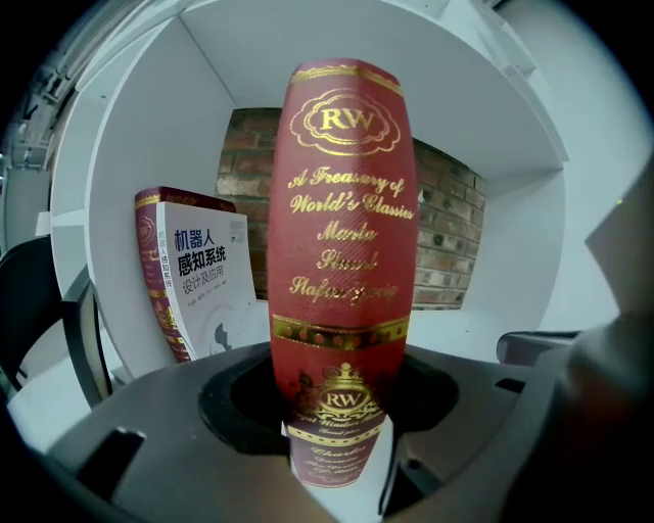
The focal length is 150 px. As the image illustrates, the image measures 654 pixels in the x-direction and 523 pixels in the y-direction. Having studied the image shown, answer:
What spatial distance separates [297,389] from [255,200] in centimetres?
39.3

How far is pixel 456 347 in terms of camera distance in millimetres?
306

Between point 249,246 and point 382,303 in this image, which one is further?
point 249,246

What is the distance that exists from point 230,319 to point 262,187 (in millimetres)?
303

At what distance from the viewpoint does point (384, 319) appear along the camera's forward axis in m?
0.054

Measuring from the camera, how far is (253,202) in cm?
34.6

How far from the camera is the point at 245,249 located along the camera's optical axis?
0.277 meters

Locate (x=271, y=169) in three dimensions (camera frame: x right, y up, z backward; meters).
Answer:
(-0.139, 0.230, -0.332)

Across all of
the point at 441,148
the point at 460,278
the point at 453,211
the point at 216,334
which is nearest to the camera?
the point at 216,334

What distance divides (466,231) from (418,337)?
15.39 inches

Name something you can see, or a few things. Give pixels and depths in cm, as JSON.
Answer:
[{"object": "red book", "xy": [346, 256], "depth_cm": 5.0}]

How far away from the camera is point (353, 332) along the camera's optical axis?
1.98 inches

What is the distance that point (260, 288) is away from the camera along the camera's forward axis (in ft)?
1.275

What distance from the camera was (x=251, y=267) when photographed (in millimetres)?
376

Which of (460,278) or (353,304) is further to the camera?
(460,278)

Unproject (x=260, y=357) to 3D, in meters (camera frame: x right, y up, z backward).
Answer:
(-0.033, -0.046, -0.065)

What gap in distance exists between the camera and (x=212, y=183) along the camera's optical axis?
0.239 metres

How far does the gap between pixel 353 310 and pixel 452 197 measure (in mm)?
552
